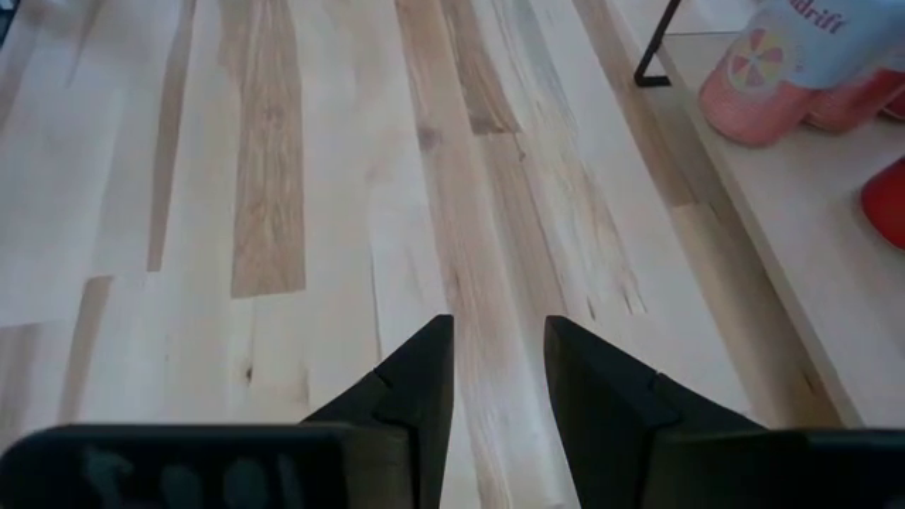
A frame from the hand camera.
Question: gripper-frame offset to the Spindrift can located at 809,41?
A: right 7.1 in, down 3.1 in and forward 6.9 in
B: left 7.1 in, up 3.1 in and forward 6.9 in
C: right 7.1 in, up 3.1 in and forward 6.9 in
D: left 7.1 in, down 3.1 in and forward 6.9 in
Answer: C

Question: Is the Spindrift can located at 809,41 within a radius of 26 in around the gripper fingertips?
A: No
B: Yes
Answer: B

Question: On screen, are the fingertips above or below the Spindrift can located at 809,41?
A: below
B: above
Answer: A

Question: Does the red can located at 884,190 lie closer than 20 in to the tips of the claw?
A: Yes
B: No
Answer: A

